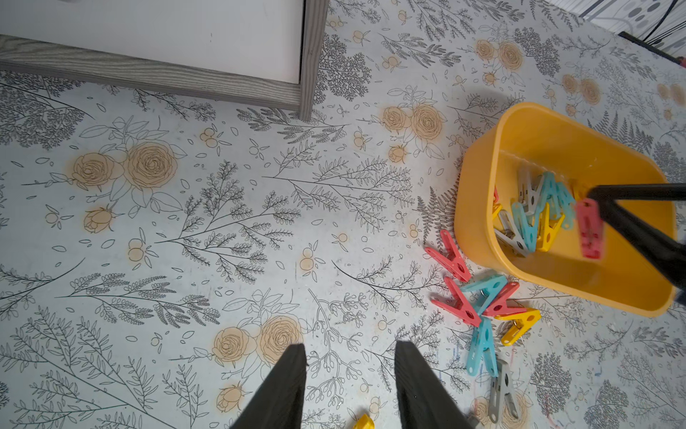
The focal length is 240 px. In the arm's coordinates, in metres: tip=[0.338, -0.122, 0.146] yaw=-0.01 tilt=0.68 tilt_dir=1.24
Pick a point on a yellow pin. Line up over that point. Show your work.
Yellow pin: at (525, 319)
Going straight down, the gripper lands at: (310, 298)
Gap right in the picture: about 0.230 m
Gap up in the picture: about -0.028 m
Picture right, in the arm's axes = (cos(yaw), sin(yaw)) = (cos(-0.01), sin(-0.01)) = (1.000, -0.010)
Picture up, in the arm's axes = (-sin(yaw), cos(yaw)) = (0.010, 1.000)
Move = gap right * picture right + gap up * picture up = 0.230 * (1.000, -0.010) + (-0.028) * (0.010, 1.000) = (0.230, -0.030) m
Goal = tip + move = (0.338, -0.122) + (0.230, -0.030) = (0.568, -0.152) m
Distance to move = sqrt(0.230^2 + (-0.030)^2) = 0.232 m
Lined up before moving (within 0.02 m)? 0.232 >= 0.02, so no
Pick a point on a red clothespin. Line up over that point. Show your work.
Red clothespin: at (453, 264)
Going straight down, the gripper lands at: (310, 298)
Gap right in the picture: about 0.145 m
Gap up in the picture: about 0.027 m
Picture right, in the arm's axes = (cos(yaw), sin(yaw)) = (cos(-0.01), sin(-0.01)) = (1.000, -0.010)
Picture up, in the arm's axes = (-sin(yaw), cos(yaw)) = (0.010, 1.000)
Move = gap right * picture right + gap up * picture up = 0.145 * (1.000, -0.010) + 0.027 * (0.010, 1.000) = (0.145, 0.026) m
Goal = tip + move = (0.338, -0.122) + (0.145, 0.026) = (0.483, -0.096) m
Distance to move = sqrt(0.145^2 + 0.026^2) = 0.147 m
Lined up before moving (within 0.02 m)? 0.147 >= 0.02, so no
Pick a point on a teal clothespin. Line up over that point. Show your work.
Teal clothespin: at (482, 347)
Going straight down, the gripper lands at: (310, 298)
Gap right in the picture: about 0.176 m
Gap up in the picture: about -0.051 m
Picture right, in the arm's axes = (cos(yaw), sin(yaw)) = (cos(-0.01), sin(-0.01)) = (1.000, -0.010)
Picture up, in the arm's axes = (-sin(yaw), cos(yaw)) = (0.010, 1.000)
Move = gap right * picture right + gap up * picture up = 0.176 * (1.000, -0.010) + (-0.051) * (0.010, 1.000) = (0.175, -0.053) m
Goal = tip + move = (0.338, -0.122) + (0.175, -0.053) = (0.513, -0.175) m
Distance to move = sqrt(0.175^2 + (-0.053)^2) = 0.183 m
Lined up before moving (within 0.02 m)? 0.183 >= 0.02, so no
